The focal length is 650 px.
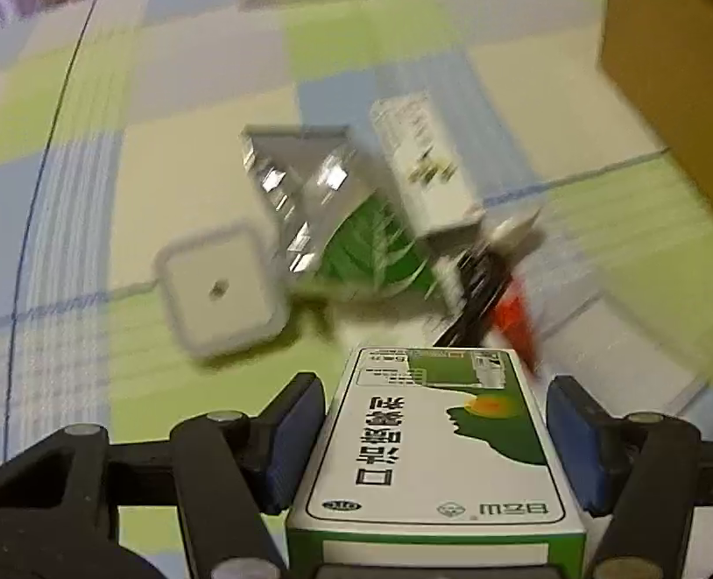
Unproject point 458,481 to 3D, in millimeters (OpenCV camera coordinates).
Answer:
(17, 34, 111)

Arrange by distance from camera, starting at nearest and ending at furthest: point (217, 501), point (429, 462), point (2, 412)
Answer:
point (217, 501) < point (429, 462) < point (2, 412)

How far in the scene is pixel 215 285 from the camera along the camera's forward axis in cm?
33.8

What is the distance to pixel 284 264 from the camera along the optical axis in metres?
0.343

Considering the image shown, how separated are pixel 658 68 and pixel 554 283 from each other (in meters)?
0.171

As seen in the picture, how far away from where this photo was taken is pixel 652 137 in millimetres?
426

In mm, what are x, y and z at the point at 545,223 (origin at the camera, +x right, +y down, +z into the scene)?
(115, -40, 389)

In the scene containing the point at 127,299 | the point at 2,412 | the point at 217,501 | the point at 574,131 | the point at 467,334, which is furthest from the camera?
the point at 574,131

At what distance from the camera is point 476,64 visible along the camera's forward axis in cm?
49.6

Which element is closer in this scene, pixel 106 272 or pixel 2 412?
pixel 2 412

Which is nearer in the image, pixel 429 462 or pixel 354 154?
pixel 429 462

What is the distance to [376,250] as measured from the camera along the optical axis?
327 millimetres

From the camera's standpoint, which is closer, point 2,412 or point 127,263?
point 2,412

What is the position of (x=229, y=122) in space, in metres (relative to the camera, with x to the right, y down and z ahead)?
(-0.098, -0.124, 0.480)

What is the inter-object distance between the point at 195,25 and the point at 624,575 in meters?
0.615

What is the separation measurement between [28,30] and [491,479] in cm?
72.0

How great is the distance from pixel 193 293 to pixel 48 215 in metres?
0.179

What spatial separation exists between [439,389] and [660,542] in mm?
82

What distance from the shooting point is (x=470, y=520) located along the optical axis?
0.099 m

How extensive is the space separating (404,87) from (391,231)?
0.640 feet

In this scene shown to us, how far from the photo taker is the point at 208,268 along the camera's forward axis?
337 mm

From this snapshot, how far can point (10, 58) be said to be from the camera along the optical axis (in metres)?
0.590

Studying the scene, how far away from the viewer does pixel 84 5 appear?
25.28 inches
